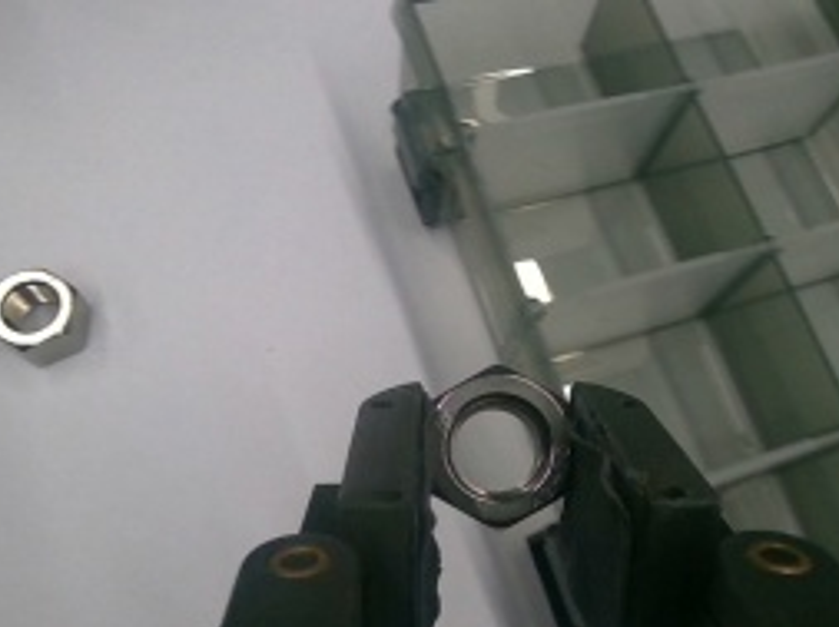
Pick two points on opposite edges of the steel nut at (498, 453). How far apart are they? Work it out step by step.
Real size ≈ 2.1 cm
Endpoints: (489, 521), (510, 373)
Size in the image = √((510 - 489)² + (521 - 373)²) = 149 px
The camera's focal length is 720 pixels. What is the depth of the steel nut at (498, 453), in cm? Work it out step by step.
Distance = focal length × real size / size in the image = 720 × 2.1 / 149 = 10.1 cm
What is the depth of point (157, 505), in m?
0.18
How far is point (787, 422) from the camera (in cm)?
18.6
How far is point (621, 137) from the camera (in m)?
0.20
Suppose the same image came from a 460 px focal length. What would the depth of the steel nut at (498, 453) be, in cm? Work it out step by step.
Distance = focal length × real size / size in the image = 460 × 2.1 / 149 = 6.5 cm
